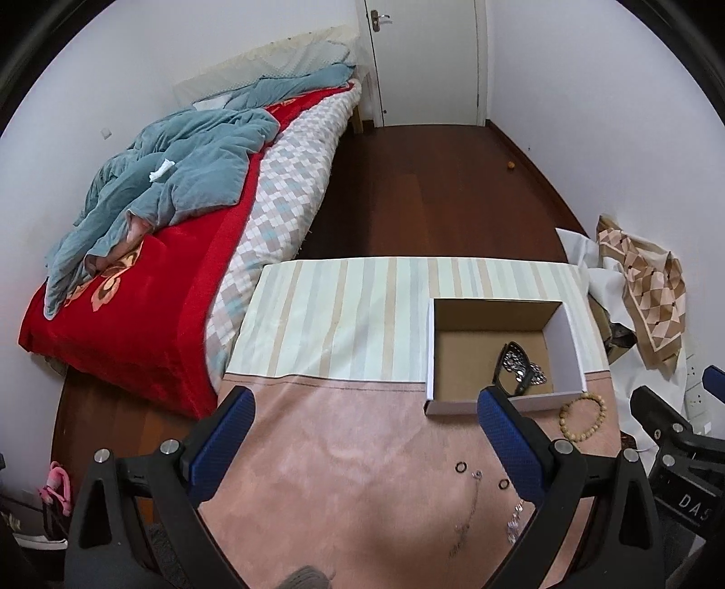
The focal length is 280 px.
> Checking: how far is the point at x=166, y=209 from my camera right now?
about 54.6 cm
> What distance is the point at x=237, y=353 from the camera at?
about 38.2 cm
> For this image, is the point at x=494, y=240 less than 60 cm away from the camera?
no
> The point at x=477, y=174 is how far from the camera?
about 135.9 cm
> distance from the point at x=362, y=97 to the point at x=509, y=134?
about 113.7 cm
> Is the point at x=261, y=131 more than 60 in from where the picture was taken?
no
